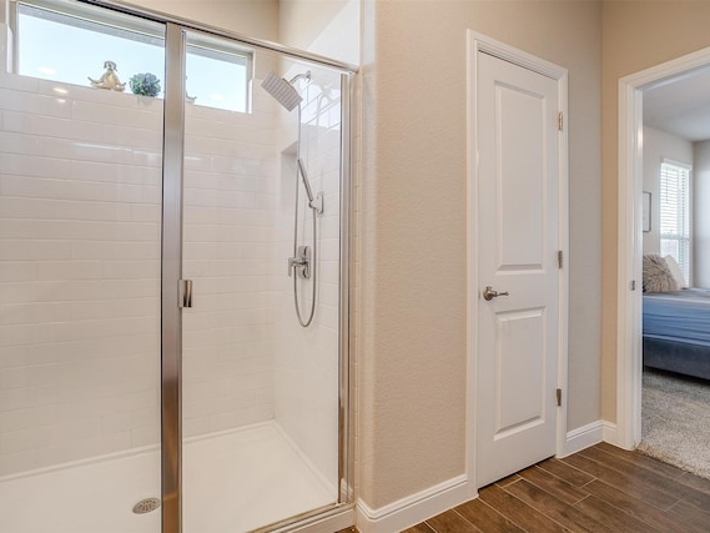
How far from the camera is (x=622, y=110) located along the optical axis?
2248 mm

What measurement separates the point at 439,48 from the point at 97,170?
72.4 inches

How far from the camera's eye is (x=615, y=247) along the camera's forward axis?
2283mm

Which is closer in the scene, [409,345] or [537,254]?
[409,345]

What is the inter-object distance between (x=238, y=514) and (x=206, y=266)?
1.32m

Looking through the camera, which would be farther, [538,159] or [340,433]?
[538,159]

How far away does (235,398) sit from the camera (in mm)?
2470

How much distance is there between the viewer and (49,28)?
2.07 m

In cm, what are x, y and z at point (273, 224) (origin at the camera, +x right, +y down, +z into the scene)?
(-51, -26, 248)

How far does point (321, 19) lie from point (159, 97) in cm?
99

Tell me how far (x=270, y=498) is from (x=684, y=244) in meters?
6.41

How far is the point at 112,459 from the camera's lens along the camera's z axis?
84.4 inches

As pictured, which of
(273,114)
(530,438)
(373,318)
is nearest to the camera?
(373,318)

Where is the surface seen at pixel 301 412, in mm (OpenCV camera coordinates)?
(-297, 808, 2201)

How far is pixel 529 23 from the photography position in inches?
78.9

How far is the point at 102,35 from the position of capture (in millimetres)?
2164

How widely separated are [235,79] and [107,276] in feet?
4.42

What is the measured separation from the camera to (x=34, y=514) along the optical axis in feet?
5.59

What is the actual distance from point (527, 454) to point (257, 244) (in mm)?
1912

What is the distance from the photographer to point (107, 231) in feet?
7.05

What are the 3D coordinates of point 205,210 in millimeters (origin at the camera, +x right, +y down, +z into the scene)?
(-882, -331, 2343)

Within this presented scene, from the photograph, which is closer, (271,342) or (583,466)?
(583,466)

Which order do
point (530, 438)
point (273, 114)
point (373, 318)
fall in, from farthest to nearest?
point (273, 114)
point (530, 438)
point (373, 318)
